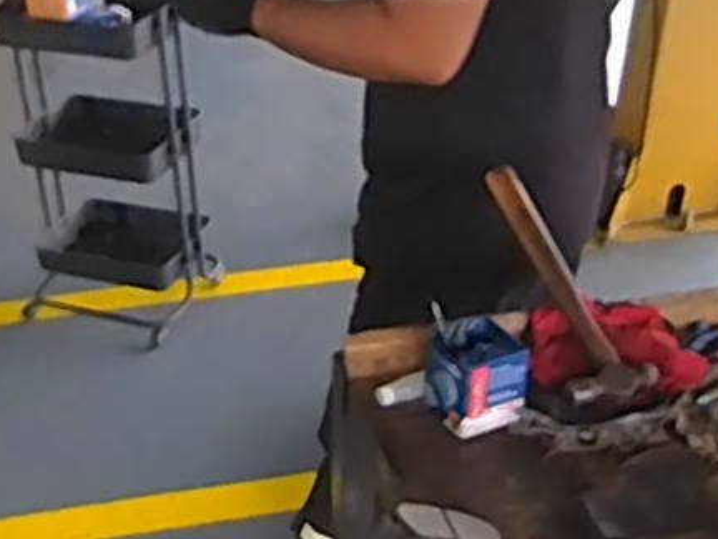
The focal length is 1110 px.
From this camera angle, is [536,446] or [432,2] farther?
[432,2]

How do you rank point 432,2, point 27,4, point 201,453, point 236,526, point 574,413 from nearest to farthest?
point 574,413, point 432,2, point 236,526, point 27,4, point 201,453

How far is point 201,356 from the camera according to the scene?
2490 mm

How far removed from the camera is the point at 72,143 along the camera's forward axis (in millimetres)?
2431

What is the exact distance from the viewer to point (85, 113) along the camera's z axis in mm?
2425

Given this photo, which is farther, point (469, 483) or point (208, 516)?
point (208, 516)

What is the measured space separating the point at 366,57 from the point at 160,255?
1.26 meters

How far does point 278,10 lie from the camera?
1.32 m

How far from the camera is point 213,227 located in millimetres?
2775

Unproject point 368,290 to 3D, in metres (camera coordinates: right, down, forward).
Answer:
(0.012, 0.028, 1.486)

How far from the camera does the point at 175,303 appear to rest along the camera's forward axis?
2.49m

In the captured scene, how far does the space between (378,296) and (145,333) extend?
1.17m

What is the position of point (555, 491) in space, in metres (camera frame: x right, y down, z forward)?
(0.181, 0.204, 1.018)

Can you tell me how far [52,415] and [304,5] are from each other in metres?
1.51

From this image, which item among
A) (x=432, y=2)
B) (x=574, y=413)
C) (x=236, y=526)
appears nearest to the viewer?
(x=574, y=413)

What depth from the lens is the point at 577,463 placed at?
41.19 inches

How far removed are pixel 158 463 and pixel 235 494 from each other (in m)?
0.47

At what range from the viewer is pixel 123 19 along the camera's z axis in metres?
2.21

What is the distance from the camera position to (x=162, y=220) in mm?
2426

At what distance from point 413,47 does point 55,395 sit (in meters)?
1.56

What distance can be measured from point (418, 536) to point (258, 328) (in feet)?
5.26

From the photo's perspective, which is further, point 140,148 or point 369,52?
point 140,148

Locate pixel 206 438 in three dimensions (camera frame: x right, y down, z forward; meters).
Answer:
(-0.346, 0.383, 2.482)
